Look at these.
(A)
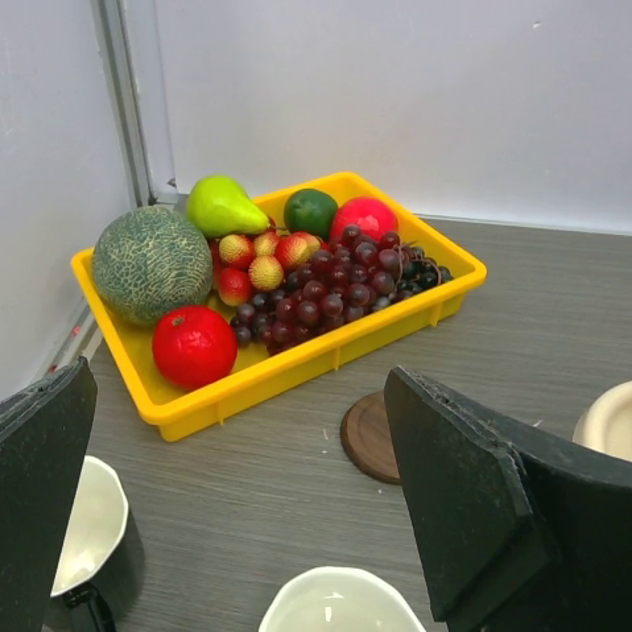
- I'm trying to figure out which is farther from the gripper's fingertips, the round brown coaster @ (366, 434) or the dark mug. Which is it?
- the round brown coaster
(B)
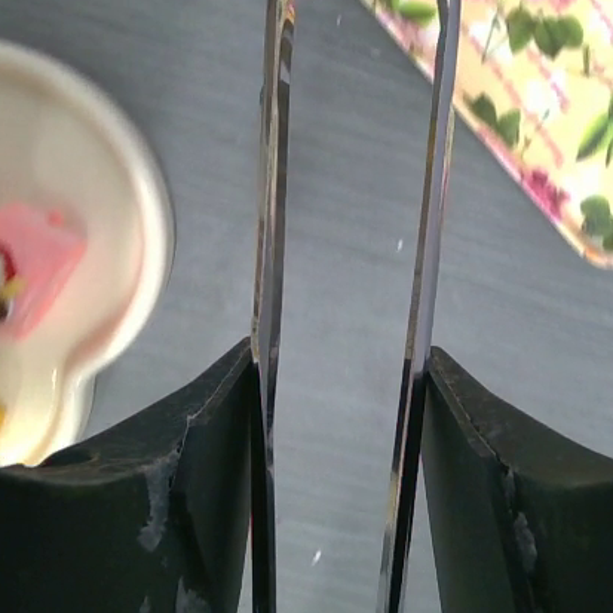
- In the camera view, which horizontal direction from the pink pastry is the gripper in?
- right
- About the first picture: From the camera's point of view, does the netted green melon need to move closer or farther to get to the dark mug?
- closer
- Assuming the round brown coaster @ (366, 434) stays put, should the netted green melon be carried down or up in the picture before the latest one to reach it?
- down
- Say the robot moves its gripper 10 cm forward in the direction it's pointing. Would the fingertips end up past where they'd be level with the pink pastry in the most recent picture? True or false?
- true
